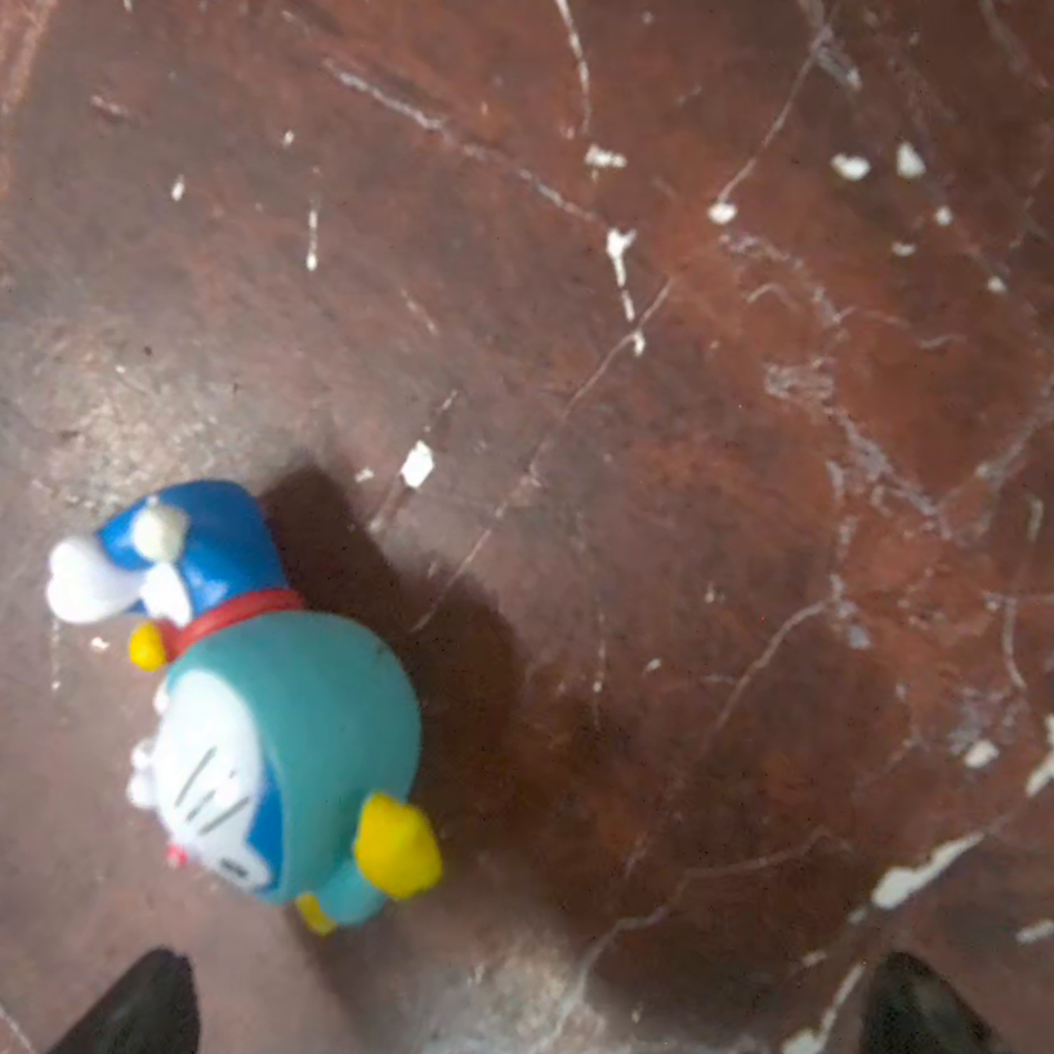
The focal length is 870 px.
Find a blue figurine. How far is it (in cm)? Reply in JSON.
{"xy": [269, 705], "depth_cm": 8.5}
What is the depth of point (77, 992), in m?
0.120
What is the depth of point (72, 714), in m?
0.117
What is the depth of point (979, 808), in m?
0.101
